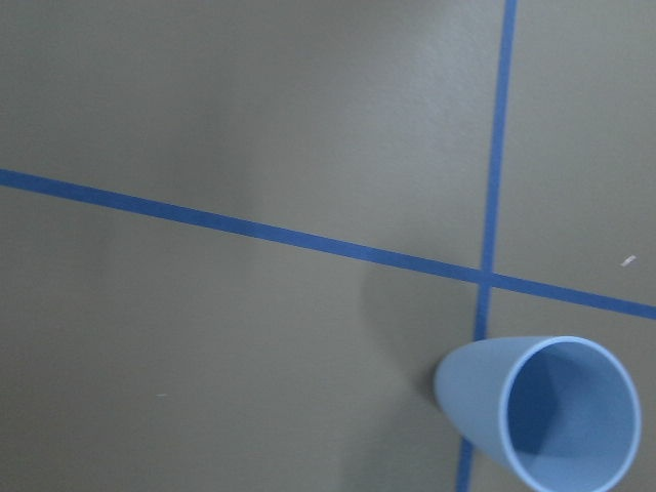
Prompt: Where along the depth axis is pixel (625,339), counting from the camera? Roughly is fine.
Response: 0.36 meters

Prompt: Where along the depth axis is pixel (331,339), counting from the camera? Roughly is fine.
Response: 0.32 meters

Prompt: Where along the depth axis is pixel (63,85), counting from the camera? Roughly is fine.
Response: 0.30 meters

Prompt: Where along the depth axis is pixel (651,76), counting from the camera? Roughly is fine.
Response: 0.40 meters

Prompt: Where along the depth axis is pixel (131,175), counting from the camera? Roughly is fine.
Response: 0.31 meters

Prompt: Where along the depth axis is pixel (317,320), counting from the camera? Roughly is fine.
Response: 0.32 meters

